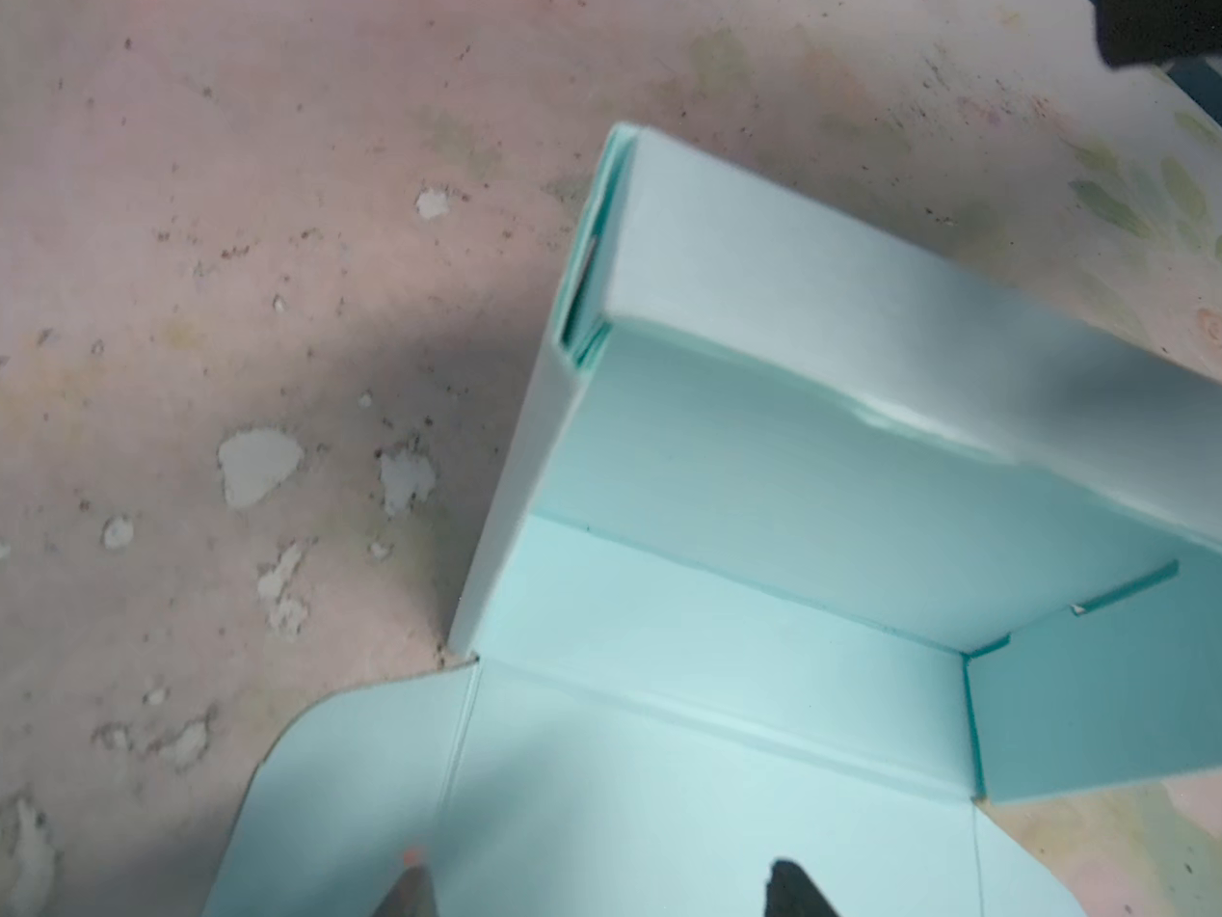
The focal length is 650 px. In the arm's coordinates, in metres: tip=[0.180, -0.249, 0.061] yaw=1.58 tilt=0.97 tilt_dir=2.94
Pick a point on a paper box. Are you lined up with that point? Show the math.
Paper box: at (899, 555)
Spot straight below the gripper: (513, 889)
Error right in the picture ≈ 0.085 m
Error up in the picture ≈ 0.067 m
Picture right, in the arm's axes = (cos(yaw), sin(yaw)) = (cos(1.58), sin(1.58)) = (-0.009, 1.000)
Picture up, in the arm's axes = (-sin(yaw), cos(yaw)) = (-1.000, -0.009)
Move = error right × picture right + error up × picture up = 0.085 × (-0.009, 1.000) + 0.067 × (-1.000, -0.009) = (-0.068, 0.084) m
Target = tip + move = (0.180, -0.249) + (-0.068, 0.084) = (0.112, -0.165) m
Length of the move = √((-0.068)² + 0.084²) = 0.108 m
Lined up (within 0.02 m)? 0.108 ≥ 0.02, so no
